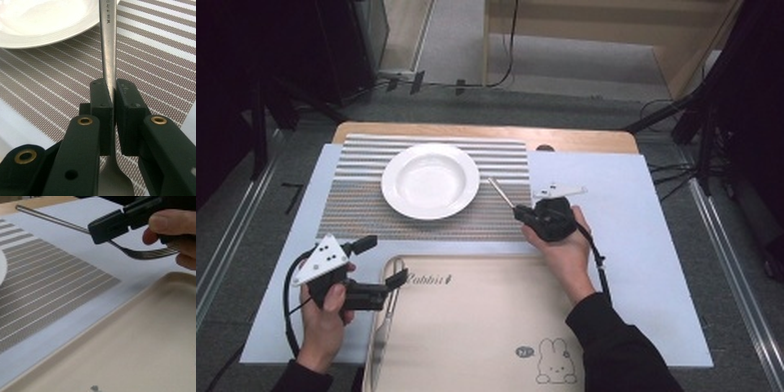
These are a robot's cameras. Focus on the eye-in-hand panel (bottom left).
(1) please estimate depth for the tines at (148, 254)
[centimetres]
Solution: 46.3 centimetres
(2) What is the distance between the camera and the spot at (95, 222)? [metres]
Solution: 0.329 metres
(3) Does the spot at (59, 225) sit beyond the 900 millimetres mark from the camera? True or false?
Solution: false
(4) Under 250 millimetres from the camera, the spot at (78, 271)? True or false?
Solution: false
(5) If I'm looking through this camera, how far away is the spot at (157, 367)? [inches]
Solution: 10.5 inches
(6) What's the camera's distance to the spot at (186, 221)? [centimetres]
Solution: 29.6 centimetres
